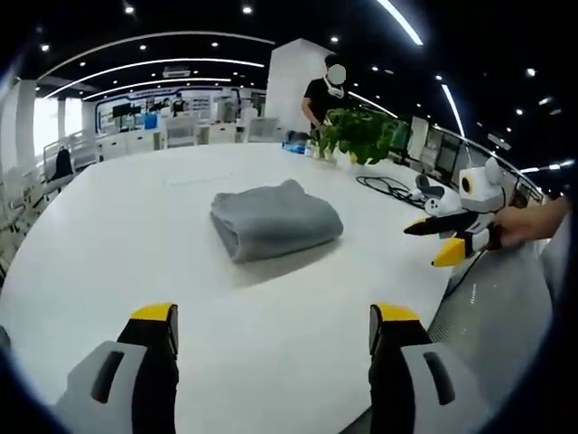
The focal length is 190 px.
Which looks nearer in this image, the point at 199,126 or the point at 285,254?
the point at 285,254

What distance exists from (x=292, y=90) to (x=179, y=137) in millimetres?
2009

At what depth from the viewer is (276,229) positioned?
9.73 inches

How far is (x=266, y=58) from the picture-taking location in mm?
3710

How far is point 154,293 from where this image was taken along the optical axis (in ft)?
0.599

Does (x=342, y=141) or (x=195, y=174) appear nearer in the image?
(x=195, y=174)

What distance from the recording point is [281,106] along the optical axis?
303.5 centimetres

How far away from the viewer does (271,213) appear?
265mm

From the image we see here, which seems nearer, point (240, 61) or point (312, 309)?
point (312, 309)

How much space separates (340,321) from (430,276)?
8.66 inches

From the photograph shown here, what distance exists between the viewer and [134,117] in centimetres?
358.8

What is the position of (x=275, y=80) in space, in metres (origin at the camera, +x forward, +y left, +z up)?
(3.121, 0.135, 2.805)

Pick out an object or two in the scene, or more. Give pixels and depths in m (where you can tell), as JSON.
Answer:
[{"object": "towel", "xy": [275, 219], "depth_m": 0.255}, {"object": "white table", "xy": [109, 253]}]

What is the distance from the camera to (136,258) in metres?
0.221

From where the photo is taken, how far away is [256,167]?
2.134 feet

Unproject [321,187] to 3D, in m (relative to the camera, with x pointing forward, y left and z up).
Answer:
(0.552, -0.116, 0.096)

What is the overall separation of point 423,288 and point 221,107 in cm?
374.0

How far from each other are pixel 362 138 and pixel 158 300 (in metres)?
0.797
